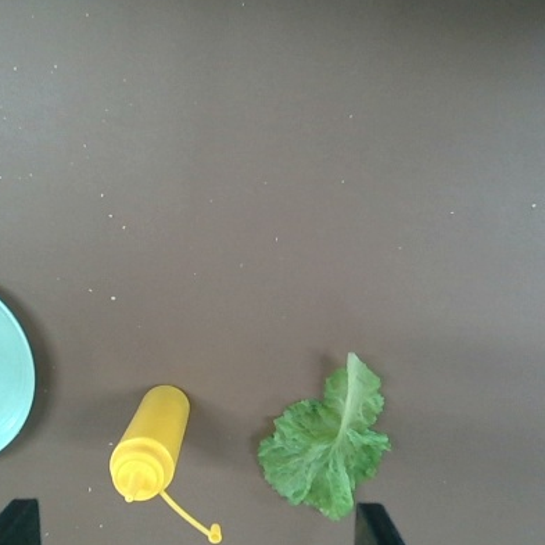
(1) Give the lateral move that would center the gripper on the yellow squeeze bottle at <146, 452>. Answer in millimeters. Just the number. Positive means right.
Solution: -53
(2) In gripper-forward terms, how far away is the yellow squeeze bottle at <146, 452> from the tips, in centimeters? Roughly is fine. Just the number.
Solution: 21
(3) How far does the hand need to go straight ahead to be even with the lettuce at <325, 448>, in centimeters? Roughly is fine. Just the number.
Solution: 33
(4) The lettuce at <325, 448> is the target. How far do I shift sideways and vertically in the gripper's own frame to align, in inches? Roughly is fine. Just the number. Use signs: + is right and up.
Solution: (4, -4)
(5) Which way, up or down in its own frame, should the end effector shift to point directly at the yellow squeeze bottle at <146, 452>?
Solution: down
